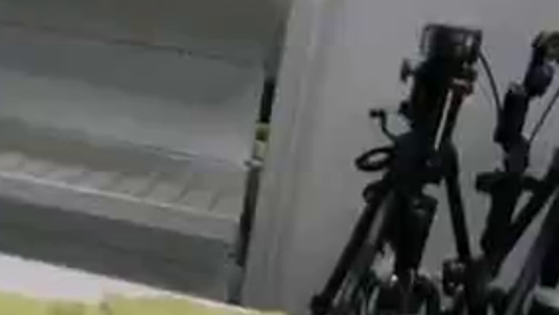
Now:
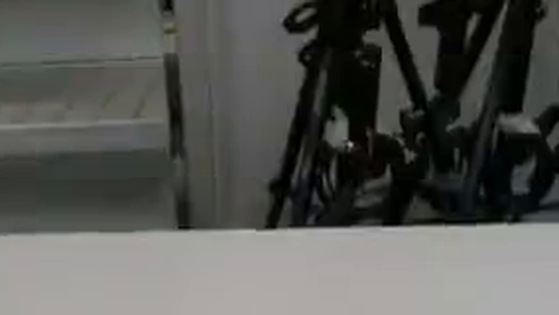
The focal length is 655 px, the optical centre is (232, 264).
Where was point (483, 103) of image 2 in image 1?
[521, 271]
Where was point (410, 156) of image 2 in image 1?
[446, 303]
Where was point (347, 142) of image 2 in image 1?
[391, 276]
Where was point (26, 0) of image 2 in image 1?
[139, 91]
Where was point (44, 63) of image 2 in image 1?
[139, 146]
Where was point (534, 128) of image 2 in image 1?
out of view
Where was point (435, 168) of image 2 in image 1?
out of view
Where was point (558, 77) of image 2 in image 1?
out of view
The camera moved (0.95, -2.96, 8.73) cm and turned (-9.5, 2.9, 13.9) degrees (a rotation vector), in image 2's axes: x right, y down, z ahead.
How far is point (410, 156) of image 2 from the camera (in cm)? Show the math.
Match in image 1: (446, 303)
Lens distortion: small
With the camera's turn undone = (446, 303) rotated by (9.5, -2.9, -13.9) degrees = (402, 147)
Parallax in y = 147 - 156 = -9 px, too small to triangulate
Depth ≈ 101.7 cm
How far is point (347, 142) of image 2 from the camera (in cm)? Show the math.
Match in image 1: (391, 276)
Lens distortion: small
With the camera's turn undone = (391, 276) rotated by (9.5, -2.9, -13.9) degrees = (344, 133)
Parallax in y = 133 - 142 = -9 px, too small to triangulate
Depth ≈ 92.2 cm
